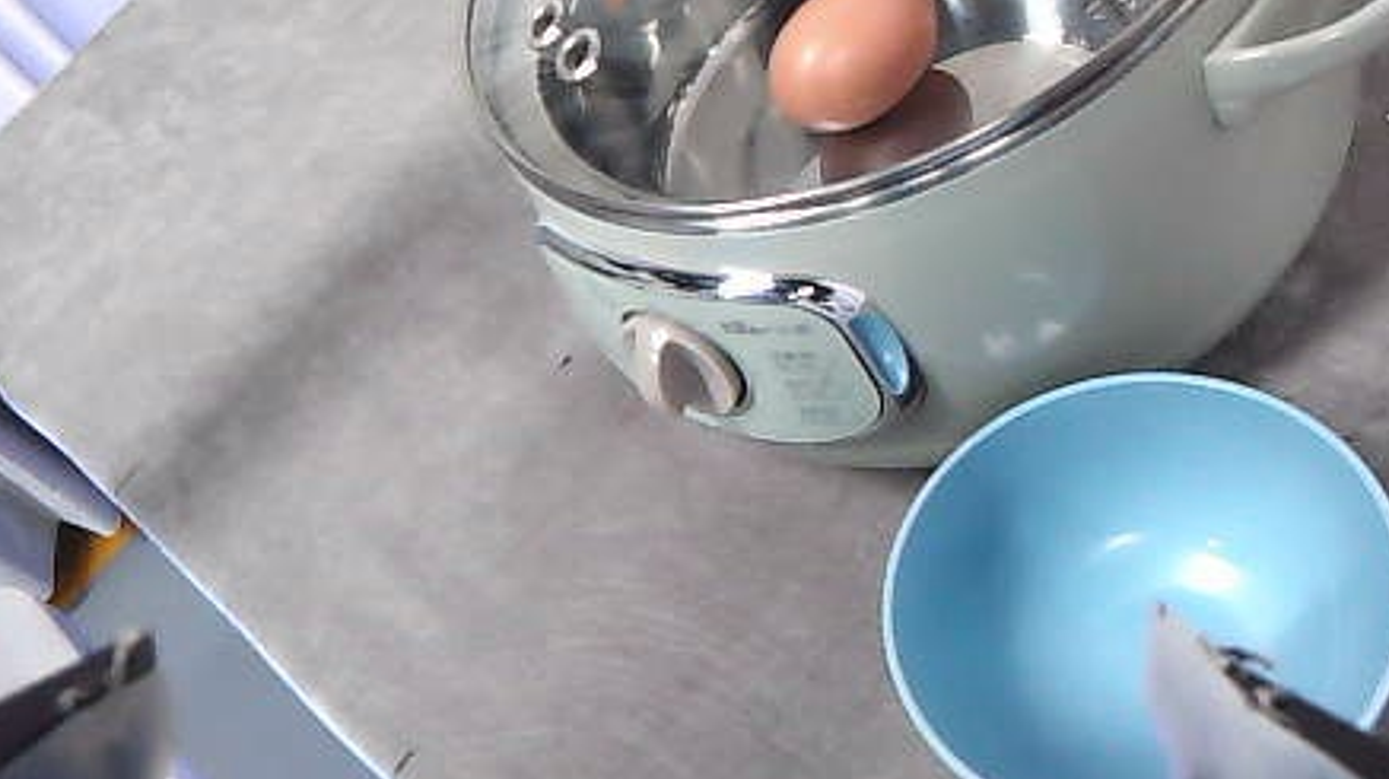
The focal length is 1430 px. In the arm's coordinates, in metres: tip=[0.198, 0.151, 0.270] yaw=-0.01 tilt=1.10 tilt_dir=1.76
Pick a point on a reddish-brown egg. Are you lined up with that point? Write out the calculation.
Reddish-brown egg: pixel (856, 49)
Going straight down, the gripper lands: below the image
Error right in the image ≈ -0.003 m
Error up in the image ≈ 0.300 m
Image right, in the arm's axes = (cos(yaw), sin(yaw)) = (cos(-0.01), sin(-0.01)) = (1.000, -0.010)
Image up, in the arm's axes = (-sin(yaw), cos(yaw)) = (0.010, 1.000)
Move = error right × image right + error up × image up = -0.003 × (1.000, -0.010) + 0.300 × (0.010, 1.000) = (0.000, 0.300) m
Target = tip + move = (0.198, 0.151) + (0.000, 0.300) = (0.198, 0.451) m
Length of the move = √(0.000² + 0.300²) = 0.300 m
Lined up (within 0.02 m)? 0.300 ≥ 0.02, so no
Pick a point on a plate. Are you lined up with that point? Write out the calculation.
Plate: pixel (1145, 592)
Going straight down, the gripper lands: below the image
Error right in the image ≈ 0.042 m
Error up in the image ≈ 0.140 m
Image right, in the arm's axes = (cos(yaw), sin(yaw)) = (cos(-0.01), sin(-0.01)) = (1.000, -0.010)
Image up, in the arm's axes = (-sin(yaw), cos(yaw)) = (0.010, 1.000)
Move = error right × image right + error up × image up = 0.042 × (1.000, -0.010) + 0.140 × (0.010, 1.000) = (0.043, 0.140) m
Target = tip + move = (0.198, 0.151) + (0.043, 0.140) = (0.241, 0.291) m
Length of the move = √(0.043² + 0.140²) = 0.146 m
Lined up (within 0.02 m)? 0.146 ≥ 0.02, so no
